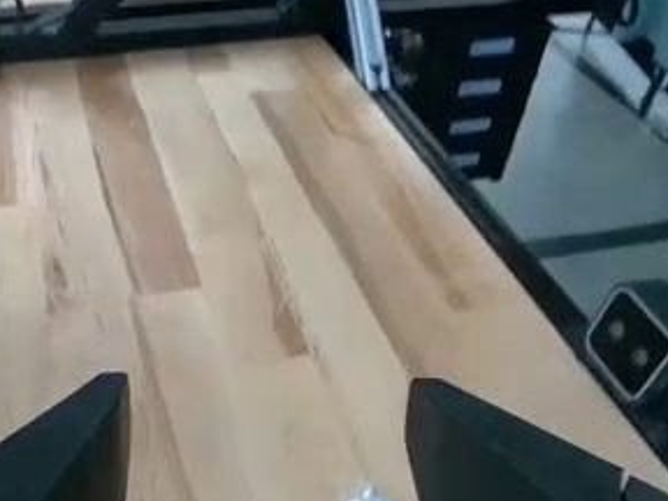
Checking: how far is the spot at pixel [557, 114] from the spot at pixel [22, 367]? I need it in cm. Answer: 234.4
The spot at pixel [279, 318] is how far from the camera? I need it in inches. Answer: 16.4
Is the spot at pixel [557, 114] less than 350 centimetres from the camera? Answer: yep
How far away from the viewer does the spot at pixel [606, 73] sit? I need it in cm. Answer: 278.7
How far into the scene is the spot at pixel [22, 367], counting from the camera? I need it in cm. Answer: 36.4
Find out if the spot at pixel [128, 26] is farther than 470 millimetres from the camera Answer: yep
